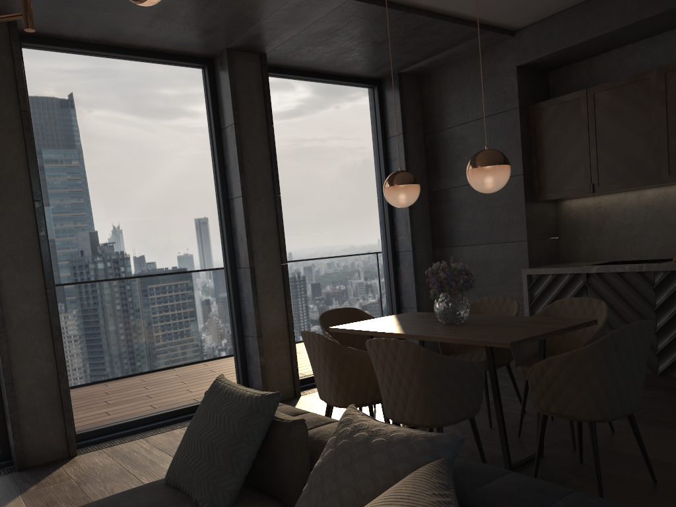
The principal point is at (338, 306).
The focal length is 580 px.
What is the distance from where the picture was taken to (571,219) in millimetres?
5485

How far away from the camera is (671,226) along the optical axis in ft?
15.7

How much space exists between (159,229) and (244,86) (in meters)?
1.40

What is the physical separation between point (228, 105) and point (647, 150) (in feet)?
11.1

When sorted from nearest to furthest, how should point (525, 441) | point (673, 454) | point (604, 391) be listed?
point (604, 391) → point (673, 454) → point (525, 441)

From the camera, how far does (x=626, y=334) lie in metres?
2.56

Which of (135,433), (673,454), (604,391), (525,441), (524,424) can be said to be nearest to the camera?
(604,391)

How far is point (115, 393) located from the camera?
15.1 feet

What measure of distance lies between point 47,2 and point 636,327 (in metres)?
3.91

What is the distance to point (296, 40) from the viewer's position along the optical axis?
4.76m

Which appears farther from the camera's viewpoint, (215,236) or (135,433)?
(215,236)

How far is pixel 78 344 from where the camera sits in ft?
14.5

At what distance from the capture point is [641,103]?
14.8 feet

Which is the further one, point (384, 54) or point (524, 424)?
point (384, 54)

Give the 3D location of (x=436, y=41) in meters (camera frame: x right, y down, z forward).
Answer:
(0.85, -2.32, 5.08)

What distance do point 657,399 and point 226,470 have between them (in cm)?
342

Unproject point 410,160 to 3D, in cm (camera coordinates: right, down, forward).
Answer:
(76, -152, 607)

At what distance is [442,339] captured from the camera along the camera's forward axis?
3104 mm

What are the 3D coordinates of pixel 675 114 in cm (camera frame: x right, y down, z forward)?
(251, -143, 434)

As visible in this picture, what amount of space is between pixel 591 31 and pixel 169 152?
3.52 meters

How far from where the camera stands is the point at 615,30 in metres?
4.47

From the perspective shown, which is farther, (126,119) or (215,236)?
(215,236)

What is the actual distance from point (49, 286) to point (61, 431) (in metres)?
1.03
